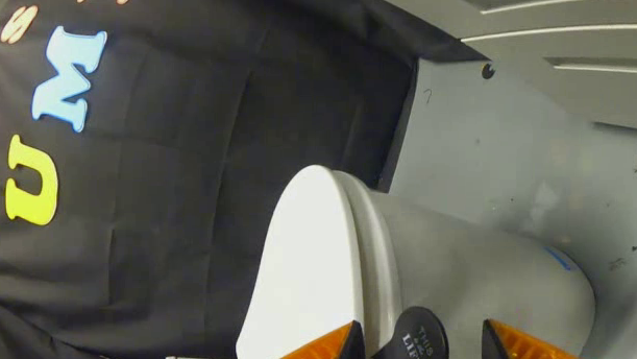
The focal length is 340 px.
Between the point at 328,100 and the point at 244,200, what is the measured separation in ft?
1.56

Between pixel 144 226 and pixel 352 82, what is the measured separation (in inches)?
36.27

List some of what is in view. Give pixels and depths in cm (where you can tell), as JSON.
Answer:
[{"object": "black cloth wall", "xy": [218, 161], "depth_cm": 110.0}, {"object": "toilet lid", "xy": [307, 255]}]

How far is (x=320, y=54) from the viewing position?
1.13 meters

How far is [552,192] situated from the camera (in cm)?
50.4

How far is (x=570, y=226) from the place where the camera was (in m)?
0.46

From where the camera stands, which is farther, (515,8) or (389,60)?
(389,60)

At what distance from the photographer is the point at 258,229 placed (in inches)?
45.43

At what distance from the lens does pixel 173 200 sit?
42.57 inches

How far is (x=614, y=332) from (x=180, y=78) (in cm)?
132.5

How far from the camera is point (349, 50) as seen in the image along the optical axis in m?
1.15

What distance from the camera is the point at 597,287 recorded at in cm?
37.9

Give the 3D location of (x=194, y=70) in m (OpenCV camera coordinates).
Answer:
(-0.437, -0.400, 1.041)

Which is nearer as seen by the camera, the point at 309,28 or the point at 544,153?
the point at 544,153

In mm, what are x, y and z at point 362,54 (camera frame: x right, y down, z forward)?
(134, -515, 1161)

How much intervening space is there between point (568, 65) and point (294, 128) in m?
0.94

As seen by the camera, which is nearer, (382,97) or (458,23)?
(458,23)

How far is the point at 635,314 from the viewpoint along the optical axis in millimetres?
303
